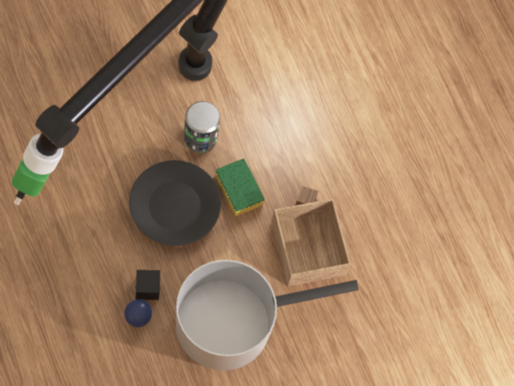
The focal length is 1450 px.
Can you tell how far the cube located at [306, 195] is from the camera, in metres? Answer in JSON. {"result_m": 3.06}
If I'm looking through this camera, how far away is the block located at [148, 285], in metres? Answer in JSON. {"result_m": 2.94}
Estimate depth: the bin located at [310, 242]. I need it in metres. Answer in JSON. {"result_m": 3.06}
